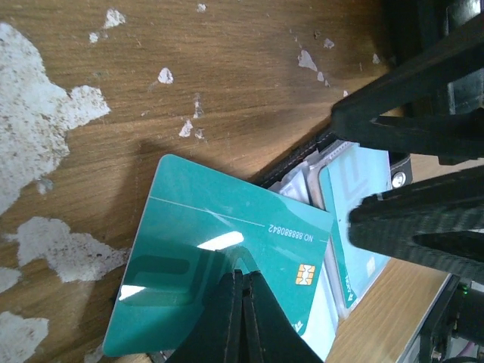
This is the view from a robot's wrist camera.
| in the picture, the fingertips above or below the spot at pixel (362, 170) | below |
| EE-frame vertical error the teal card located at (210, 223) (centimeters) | up 2 |
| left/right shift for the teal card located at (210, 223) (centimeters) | left 1 |
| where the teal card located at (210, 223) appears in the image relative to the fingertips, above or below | above |
